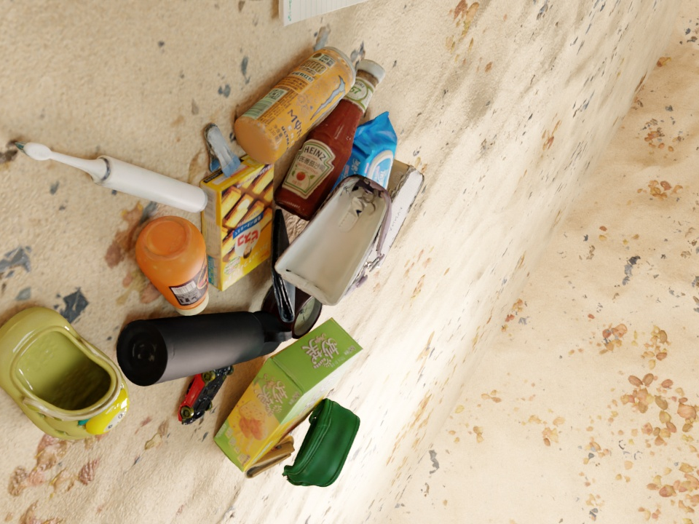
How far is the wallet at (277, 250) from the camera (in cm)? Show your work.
Edges: (275, 210), (287, 322)
True size across the view ≈ 14.4 cm
Size in pixels = √((287 - 275)² + (322 - 210)²) = 113 px
Focal length ≈ 670 px
Distance from the camera = focal length × true size / size in pixels = 670 × 14.4 / 113 = 85.4 cm
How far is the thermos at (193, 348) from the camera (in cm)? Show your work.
Edges: (116, 352), (290, 336)
True size across the view ≈ 20.2 cm
Size in pixels = √((290 - 116)² + (352 - 336)²) = 175 px
Distance from the camera = focal length × true size / size in pixels = 670 × 20.2 / 175 = 77.3 cm
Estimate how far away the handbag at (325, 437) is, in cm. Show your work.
Edges: (336, 402), (295, 485)
True size across the view ≈ 14.4 cm
Size in pixels = √((336 - 295)² + (485 - 402)²) = 93 px
Distance from the camera = focal length × true size / size in pixels = 670 × 14.4 / 93 = 103.7 cm
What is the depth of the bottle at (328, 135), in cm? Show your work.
Edges: (375, 61), (291, 213)
True size across the view ≈ 21.0 cm
Size in pixels = √((375 - 291)² + (213 - 61)²) = 174 px
Distance from the camera = focal length × true size / size in pixels = 670 × 21.0 / 174 = 80.9 cm
